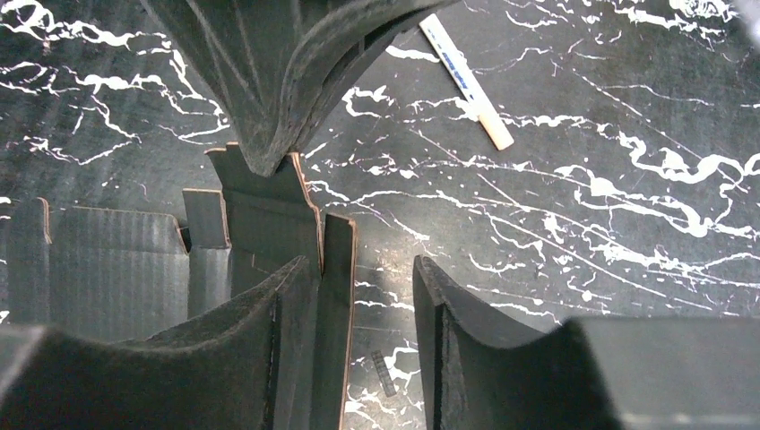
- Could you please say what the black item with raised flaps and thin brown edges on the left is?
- An open cardboard box
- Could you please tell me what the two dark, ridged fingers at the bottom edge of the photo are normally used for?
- Gripping and holding objects
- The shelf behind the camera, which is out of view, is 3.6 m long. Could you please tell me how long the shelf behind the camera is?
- The shelf behind the camera is 3.6 m long.
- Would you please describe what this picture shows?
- A dark gripper is held over a black surface with white marble-like veins, where there is an open black cardboard box with raised flaps and a slim white stick with an orange end.
- distance gripper fingertips→the white stick near (468, 82)? Round it. Answer in a sentence.
- The white stick near (468, 82) is 0.19 meters away.
